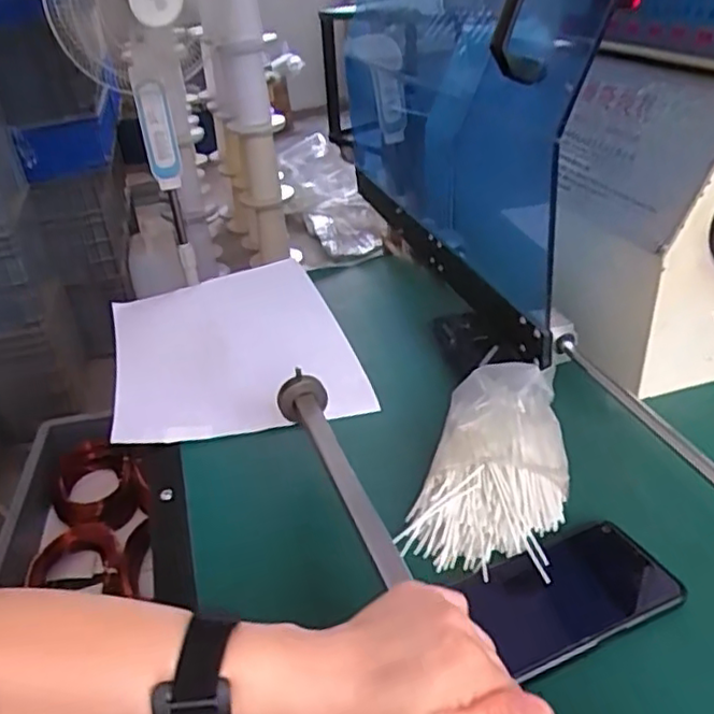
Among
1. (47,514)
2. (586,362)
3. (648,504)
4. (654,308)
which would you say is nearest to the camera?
(648,504)

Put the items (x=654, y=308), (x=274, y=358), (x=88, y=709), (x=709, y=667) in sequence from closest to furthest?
(x=88, y=709), (x=709, y=667), (x=654, y=308), (x=274, y=358)

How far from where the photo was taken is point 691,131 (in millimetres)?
556

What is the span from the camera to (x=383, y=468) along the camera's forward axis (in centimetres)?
102.4

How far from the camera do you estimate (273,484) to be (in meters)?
0.647

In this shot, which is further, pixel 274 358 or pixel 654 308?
pixel 274 358

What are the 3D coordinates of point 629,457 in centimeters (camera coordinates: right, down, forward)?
(21.3, 7.9, 54.3)

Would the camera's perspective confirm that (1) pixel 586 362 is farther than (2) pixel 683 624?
Yes

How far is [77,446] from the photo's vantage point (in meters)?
1.093

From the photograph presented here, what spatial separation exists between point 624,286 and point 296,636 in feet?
1.400

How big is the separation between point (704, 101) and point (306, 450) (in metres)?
0.440

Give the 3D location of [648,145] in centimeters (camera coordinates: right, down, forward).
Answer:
(25.2, -18.3, 60.5)

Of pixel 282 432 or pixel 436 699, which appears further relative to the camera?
pixel 282 432

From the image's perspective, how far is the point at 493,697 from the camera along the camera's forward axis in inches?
12.17

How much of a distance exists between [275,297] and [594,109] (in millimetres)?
418

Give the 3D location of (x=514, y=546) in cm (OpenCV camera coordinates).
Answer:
(11.0, 13.3, 47.9)

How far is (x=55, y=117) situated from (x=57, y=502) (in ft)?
4.282

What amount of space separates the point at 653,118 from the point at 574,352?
0.213m

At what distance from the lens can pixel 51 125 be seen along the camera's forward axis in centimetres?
188.1

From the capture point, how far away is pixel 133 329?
2.835ft

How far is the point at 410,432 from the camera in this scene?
3.303 feet

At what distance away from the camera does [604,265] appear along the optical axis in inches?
24.87

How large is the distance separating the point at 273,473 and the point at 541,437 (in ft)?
0.819
